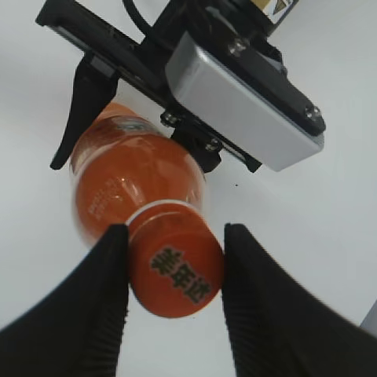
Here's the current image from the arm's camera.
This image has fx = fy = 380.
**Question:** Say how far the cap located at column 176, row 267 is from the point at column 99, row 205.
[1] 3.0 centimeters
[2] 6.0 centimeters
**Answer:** [2]

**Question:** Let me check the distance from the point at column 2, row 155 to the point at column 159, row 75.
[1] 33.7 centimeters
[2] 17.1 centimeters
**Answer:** [2]

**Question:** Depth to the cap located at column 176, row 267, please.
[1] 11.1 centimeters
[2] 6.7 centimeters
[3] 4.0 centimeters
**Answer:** [1]

